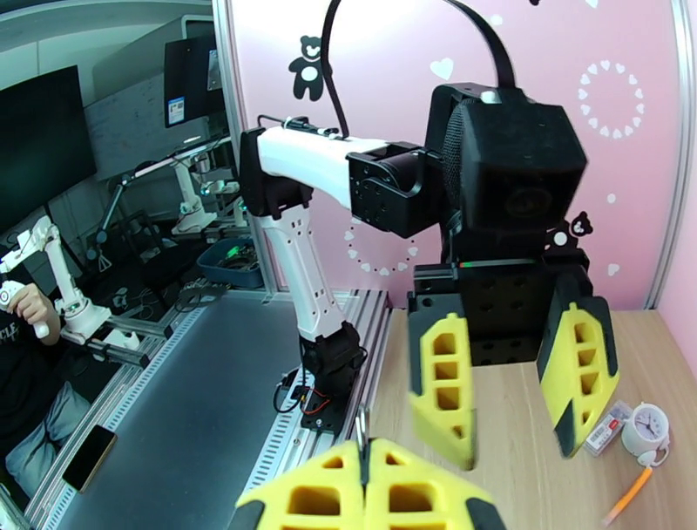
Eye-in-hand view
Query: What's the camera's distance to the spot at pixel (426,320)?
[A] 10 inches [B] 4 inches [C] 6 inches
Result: [C]
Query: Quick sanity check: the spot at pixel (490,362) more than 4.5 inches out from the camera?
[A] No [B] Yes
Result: [B]
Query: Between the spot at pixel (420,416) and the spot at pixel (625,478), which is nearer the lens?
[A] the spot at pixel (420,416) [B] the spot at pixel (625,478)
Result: [A]
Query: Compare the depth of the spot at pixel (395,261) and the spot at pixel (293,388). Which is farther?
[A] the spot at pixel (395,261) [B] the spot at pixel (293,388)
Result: [A]
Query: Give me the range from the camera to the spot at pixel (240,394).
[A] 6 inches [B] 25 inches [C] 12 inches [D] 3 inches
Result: [B]
